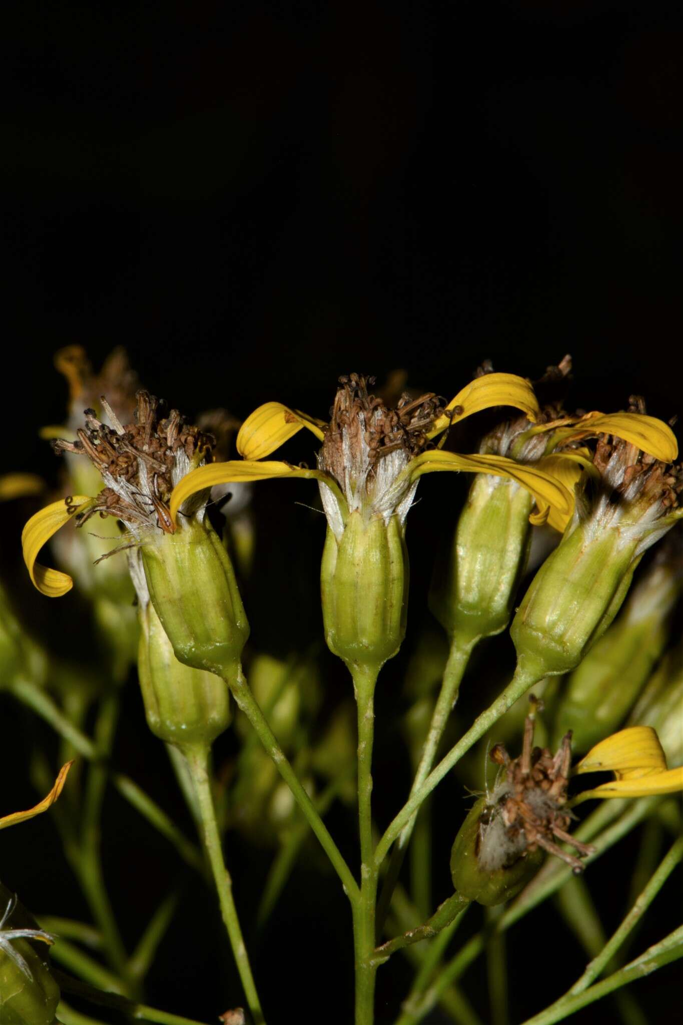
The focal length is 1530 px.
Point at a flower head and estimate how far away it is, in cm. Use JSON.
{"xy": [379, 450], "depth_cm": 7.4}
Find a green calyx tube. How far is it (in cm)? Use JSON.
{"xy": [485, 560], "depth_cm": 7.8}
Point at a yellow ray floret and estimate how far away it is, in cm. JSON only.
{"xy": [498, 467], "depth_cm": 7.1}
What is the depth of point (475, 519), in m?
0.079
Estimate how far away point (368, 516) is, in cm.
7.4
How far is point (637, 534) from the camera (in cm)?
7.6
